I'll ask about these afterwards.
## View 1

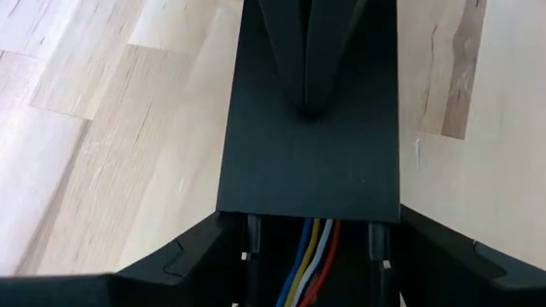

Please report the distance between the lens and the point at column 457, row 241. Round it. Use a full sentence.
From the lens, the point at column 457, row 241 is about 0.07 m away.
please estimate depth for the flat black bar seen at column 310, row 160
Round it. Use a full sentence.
Relative to the camera, the flat black bar seen at column 310, row 160 sits at a depth of 0.09 m.
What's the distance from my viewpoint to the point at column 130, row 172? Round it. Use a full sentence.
The point at column 130, row 172 sits 0.15 m from the camera.
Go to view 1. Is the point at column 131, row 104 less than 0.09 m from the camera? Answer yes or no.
no
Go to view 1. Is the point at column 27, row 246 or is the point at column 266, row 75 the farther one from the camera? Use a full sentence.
Comparing how far the point at column 27, row 246 and the point at column 266, row 75 are from the camera, the farther is the point at column 27, row 246.
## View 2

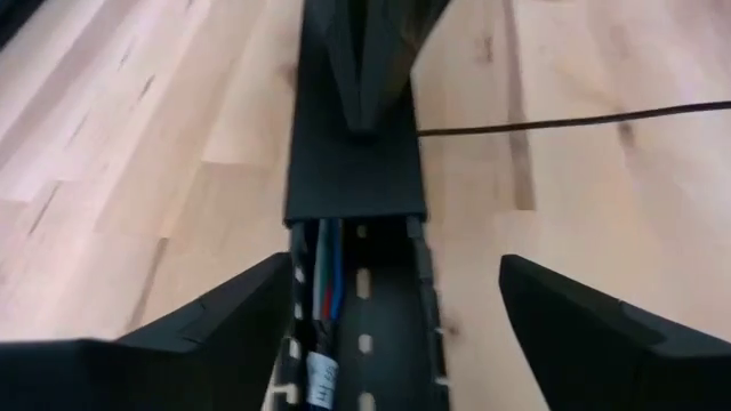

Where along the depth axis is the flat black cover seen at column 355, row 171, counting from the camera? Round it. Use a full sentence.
The camera sees the flat black cover seen at column 355, row 171 at a depth of 0.13 m.
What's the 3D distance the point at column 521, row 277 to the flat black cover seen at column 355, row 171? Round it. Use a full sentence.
Taking depth into account, the point at column 521, row 277 and the flat black cover seen at column 355, row 171 are 0.06 m apart.
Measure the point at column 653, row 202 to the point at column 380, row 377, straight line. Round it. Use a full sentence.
Measured point to point, the point at column 653, row 202 and the point at column 380, row 377 are 0.15 m apart.
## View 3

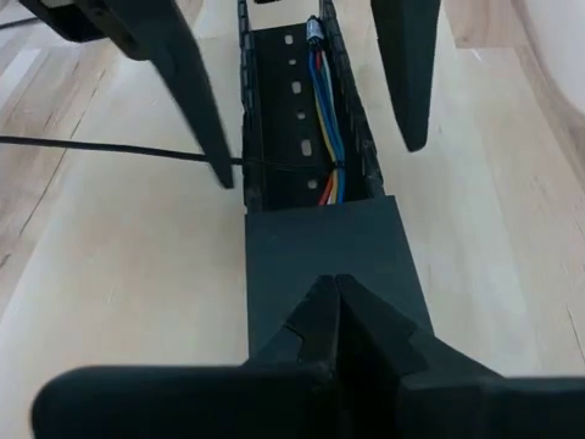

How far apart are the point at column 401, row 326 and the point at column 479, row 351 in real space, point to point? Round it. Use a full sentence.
From the point at column 401, row 326 to the point at column 479, row 351 it is 0.11 m.
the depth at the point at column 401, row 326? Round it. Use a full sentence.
The distance between the camera and the point at column 401, row 326 comes out to 0.07 m.
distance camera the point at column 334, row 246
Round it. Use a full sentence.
From the lens, the point at column 334, row 246 is about 0.14 m away.
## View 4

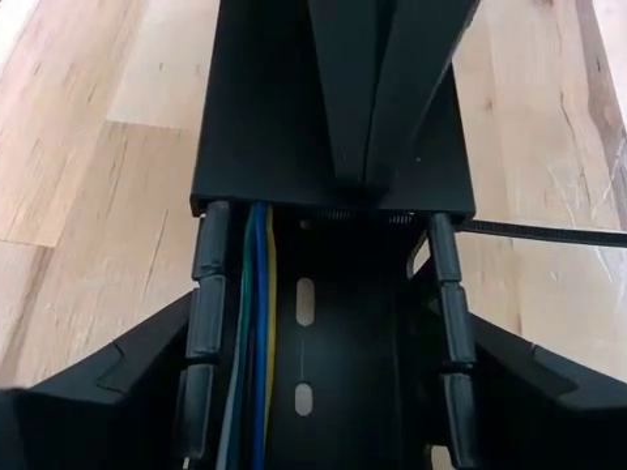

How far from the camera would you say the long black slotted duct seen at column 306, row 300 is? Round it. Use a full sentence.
The long black slotted duct seen at column 306, row 300 is at a depth of 0.11 m.
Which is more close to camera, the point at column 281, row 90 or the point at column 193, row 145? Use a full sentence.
Depth-wise, of the point at column 281, row 90 and the point at column 193, row 145, the nearer is the point at column 281, row 90.
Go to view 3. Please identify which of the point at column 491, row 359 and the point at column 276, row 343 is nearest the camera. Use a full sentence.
Weighing the point at column 491, row 359 against the point at column 276, row 343 for camera distance, the nearer is the point at column 276, row 343.
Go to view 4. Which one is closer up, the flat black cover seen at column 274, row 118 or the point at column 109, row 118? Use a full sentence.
From the camera's viewpoint, the closer of the flat black cover seen at column 274, row 118 and the point at column 109, row 118 is the flat black cover seen at column 274, row 118.
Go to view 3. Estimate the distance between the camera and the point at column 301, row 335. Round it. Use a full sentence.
The range from the camera to the point at column 301, row 335 is 0.07 m.
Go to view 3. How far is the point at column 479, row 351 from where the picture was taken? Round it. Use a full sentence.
In camera coordinates, the point at column 479, row 351 has a depth of 0.16 m.
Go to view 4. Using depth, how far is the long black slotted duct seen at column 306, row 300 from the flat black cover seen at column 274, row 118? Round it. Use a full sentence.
The long black slotted duct seen at column 306, row 300 and the flat black cover seen at column 274, row 118 are 0.05 m apart.
